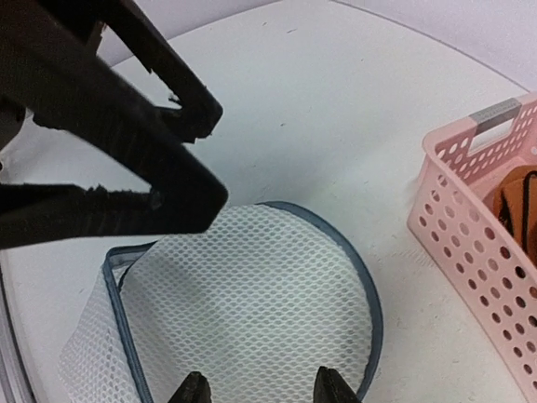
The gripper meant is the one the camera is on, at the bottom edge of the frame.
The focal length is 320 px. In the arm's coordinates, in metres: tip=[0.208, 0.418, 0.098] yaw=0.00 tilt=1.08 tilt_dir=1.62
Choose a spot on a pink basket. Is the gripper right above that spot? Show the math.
Pink basket: at (519, 311)
Spot straight below the gripper: (275, 399)
Gap right in the image ≈ 0.149 m
Gap up in the image ≈ 0.027 m
Image right, in the arm's axes = (cos(yaw), sin(yaw)) = (cos(0.00), sin(0.00)) = (1.000, 0.000)
Image up, in the arm's axes = (-sin(yaw), cos(yaw)) = (0.000, 1.000)
Move = gap right * image right + gap up * image up = 0.149 * (1.000, 0.000) + 0.027 * (0.000, 1.000) = (0.149, 0.027) m
New position = tip + move = (0.208, 0.418) + (0.149, 0.027) = (0.357, 0.445) m
Length of the move = sqrt(0.149^2 + 0.027^2) = 0.151 m
Lined up (within 0.02 m)? 0.151 >= 0.02, so no
